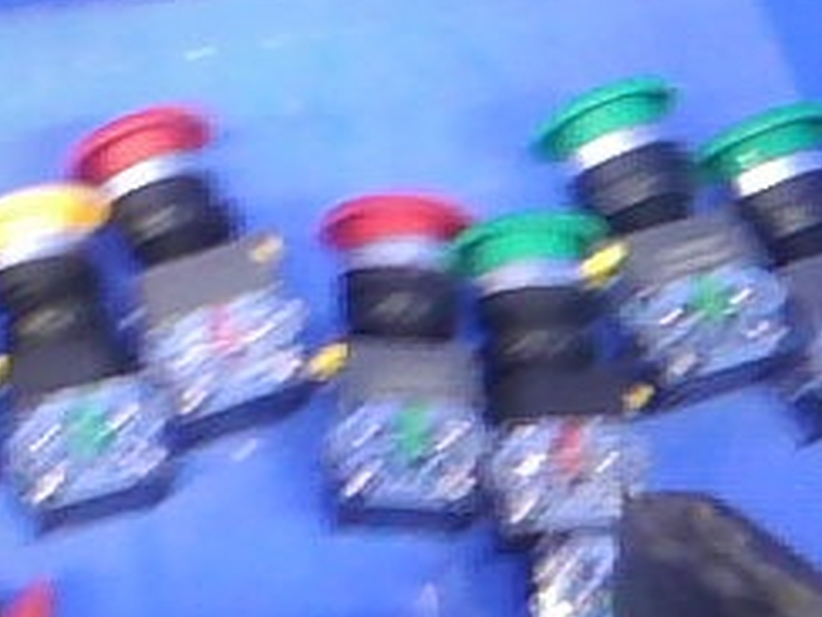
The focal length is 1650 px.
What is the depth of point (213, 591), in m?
0.381
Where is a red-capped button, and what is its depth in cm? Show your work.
Position in the image: (153, 133)
Opposite edges: (67, 166), (204, 117)
Size in pixels = √((204 − 67)² + (166 − 117)²) = 145 px
True size ≈ 3.5 cm
Depth = focal length × true size / size in pixels = 1650 × 3.5 / 145 = 39.8 cm
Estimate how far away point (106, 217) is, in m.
0.398
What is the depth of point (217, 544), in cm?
38.6
